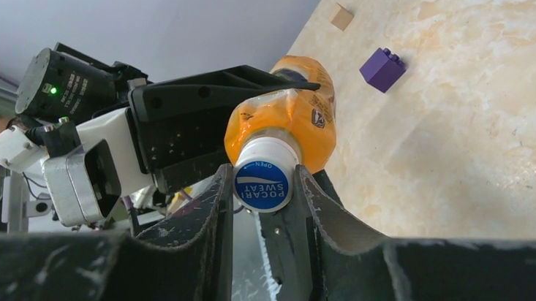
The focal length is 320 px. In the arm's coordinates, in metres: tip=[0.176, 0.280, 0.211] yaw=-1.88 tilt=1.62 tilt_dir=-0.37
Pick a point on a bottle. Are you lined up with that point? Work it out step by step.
Bottle: at (281, 130)
Where the gripper would land, going straight down: (488, 267)
Gap right in the image ≈ 0.002 m
Gap up in the image ≈ 0.029 m
Image right, in the arm's axes = (cos(yaw), sin(yaw)) = (cos(-1.88), sin(-1.88)) = (-0.304, -0.953)
Image up, in the arm's axes = (-sin(yaw), cos(yaw)) = (0.953, -0.304)
Move = gap right × image right + gap up × image up = 0.002 × (-0.304, -0.953) + 0.029 × (0.953, -0.304) = (0.027, -0.011) m
Goal = tip + move = (0.176, 0.280) + (0.027, -0.011) = (0.203, 0.269) m
Distance to move = √(0.027² + (-0.011)²) = 0.029 m
Lined up (within 0.02 m)? 0.029 ≥ 0.02, so no
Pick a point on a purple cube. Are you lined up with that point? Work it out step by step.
Purple cube: at (382, 69)
Where the gripper would land, going straight down: (488, 267)
Gap right in the image ≈ -0.002 m
Gap up in the image ≈ 0.226 m
Image right, in the arm's axes = (cos(yaw), sin(yaw)) = (cos(-1.88), sin(-1.88)) = (-0.304, -0.953)
Image up, in the arm's axes = (-sin(yaw), cos(yaw)) = (0.953, -0.304)
Move = gap right × image right + gap up × image up = -0.002 × (-0.304, -0.953) + 0.226 × (0.953, -0.304) = (0.216, -0.067) m
Goal = tip + move = (0.176, 0.280) + (0.216, -0.067) = (0.392, 0.213) m
Distance to move = √(0.216² + (-0.067)²) = 0.226 m
Lined up (within 0.02 m)? 0.226 ≥ 0.02, so no
